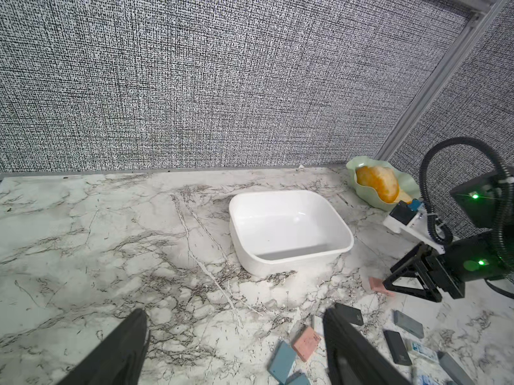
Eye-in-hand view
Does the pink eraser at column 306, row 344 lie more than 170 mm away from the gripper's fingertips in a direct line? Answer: yes
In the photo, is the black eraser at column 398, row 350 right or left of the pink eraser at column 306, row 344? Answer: right
